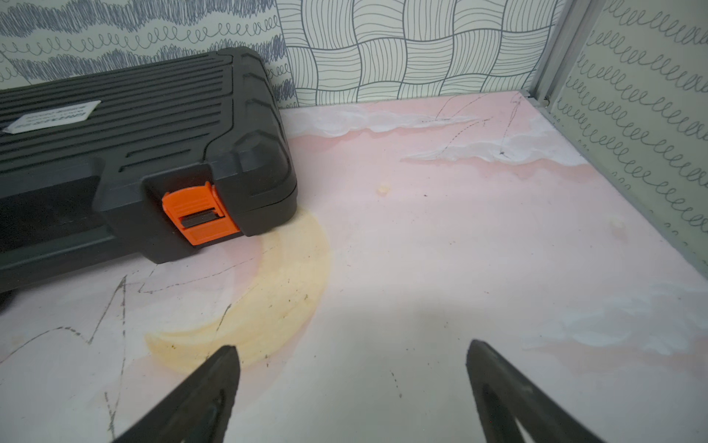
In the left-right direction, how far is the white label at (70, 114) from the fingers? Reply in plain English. The sideways correction needed to align the end effector with the white label at (70, 114) is 10.7 in left.
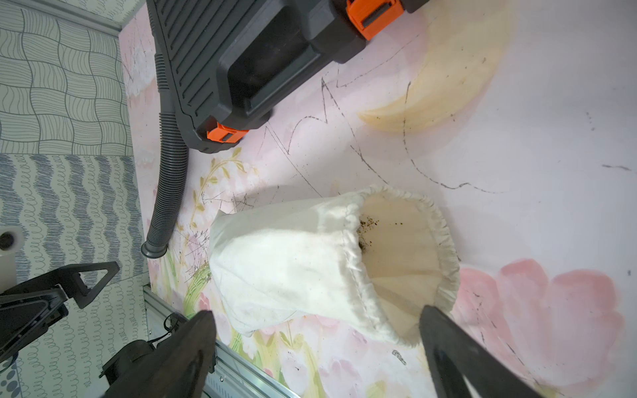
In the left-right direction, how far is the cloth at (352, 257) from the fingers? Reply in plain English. The sideways correction needed to align the end effector with the cloth at (352, 257) is 0.8 in right.
